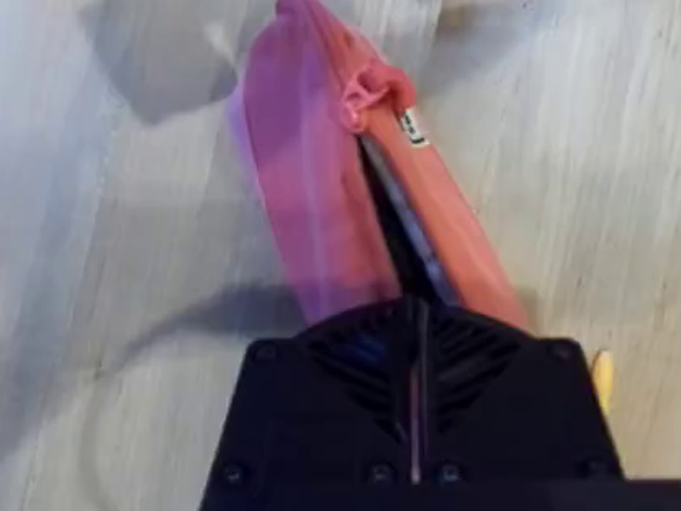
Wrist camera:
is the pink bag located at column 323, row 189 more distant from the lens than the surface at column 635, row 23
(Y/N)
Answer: N
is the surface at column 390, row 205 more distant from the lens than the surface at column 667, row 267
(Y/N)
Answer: N
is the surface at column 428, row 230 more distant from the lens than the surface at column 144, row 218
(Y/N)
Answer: N
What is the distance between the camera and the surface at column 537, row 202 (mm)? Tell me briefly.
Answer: About 300 mm from the camera.
